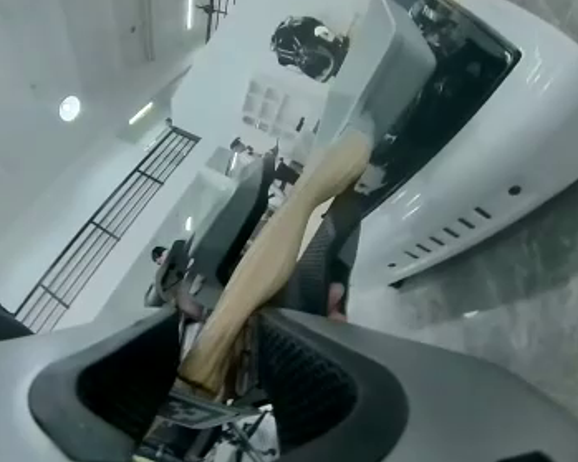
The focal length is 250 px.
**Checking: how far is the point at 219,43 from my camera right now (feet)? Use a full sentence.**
The picture puts the point at 219,43 at a depth of 11.2 feet.

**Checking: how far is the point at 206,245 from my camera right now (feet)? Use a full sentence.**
The picture puts the point at 206,245 at a depth of 0.6 feet.

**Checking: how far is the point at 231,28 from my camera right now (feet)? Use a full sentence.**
The picture puts the point at 231,28 at a depth of 10.5 feet.

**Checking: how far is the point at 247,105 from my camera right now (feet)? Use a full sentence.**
The picture puts the point at 247,105 at a depth of 13.3 feet.

